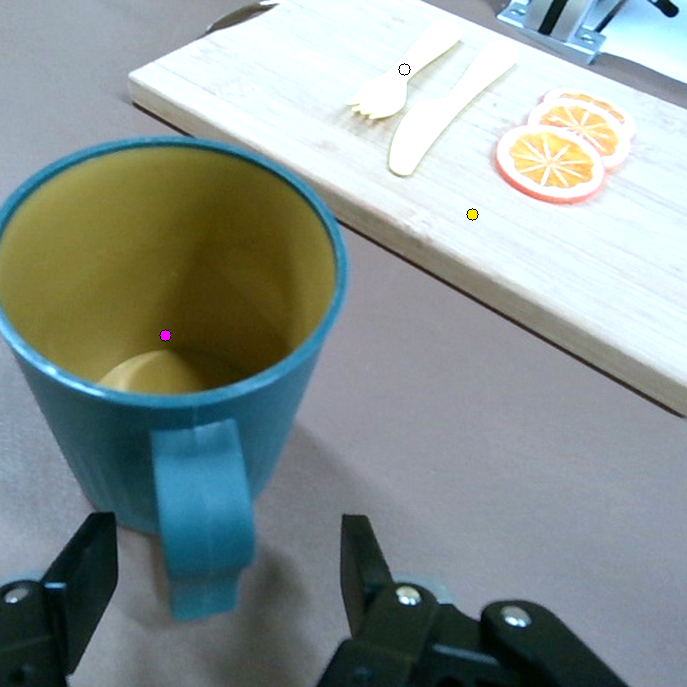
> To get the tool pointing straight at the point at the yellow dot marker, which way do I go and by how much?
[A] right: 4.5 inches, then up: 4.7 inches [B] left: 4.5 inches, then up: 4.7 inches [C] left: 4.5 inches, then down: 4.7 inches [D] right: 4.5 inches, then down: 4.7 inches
[A] right: 4.5 inches, then up: 4.7 inches
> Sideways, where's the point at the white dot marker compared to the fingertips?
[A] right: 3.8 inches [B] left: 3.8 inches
[A] right: 3.8 inches
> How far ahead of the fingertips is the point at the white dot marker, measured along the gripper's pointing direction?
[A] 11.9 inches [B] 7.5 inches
[B] 7.5 inches
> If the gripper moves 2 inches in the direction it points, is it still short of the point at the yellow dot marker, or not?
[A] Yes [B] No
[A] Yes
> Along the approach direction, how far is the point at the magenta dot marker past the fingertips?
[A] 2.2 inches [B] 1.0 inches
[A] 2.2 inches
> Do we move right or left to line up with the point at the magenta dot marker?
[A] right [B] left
[B] left
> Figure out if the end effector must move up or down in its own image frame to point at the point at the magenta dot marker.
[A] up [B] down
[A] up
